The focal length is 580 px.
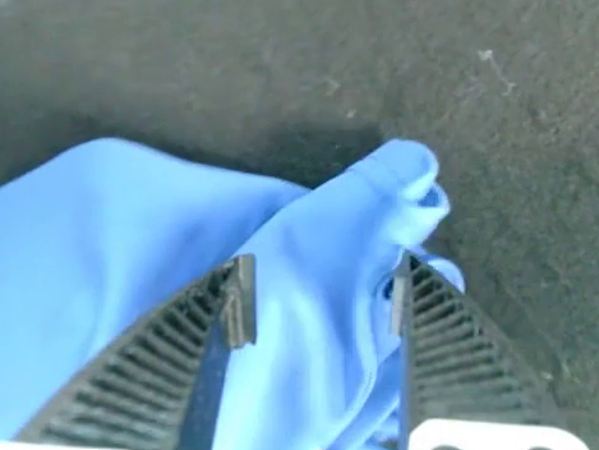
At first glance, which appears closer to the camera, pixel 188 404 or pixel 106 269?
pixel 188 404

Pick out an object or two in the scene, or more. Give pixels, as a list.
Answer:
- blue shirt [100, 269]

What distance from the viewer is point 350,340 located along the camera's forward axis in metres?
0.137

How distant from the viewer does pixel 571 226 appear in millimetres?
153

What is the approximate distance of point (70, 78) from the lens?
16.4 centimetres

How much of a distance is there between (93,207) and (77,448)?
8.0 cm

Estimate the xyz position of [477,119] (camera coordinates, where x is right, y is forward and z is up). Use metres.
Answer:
(0.048, 0.153, 0.028)

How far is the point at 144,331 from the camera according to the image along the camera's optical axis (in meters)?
0.103

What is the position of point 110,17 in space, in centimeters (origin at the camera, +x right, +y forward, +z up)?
(-5.2, 16.0, 5.7)

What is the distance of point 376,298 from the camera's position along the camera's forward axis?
0.137 metres

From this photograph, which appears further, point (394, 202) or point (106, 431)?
point (394, 202)

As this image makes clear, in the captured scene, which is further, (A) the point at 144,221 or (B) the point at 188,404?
(A) the point at 144,221

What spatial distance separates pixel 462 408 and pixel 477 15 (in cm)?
10.5

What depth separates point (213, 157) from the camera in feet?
0.534

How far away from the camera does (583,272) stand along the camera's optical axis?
6.10 inches

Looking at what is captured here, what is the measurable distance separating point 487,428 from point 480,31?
4.18 inches

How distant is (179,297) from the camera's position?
11.4 cm

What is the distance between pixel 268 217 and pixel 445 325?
0.187 feet
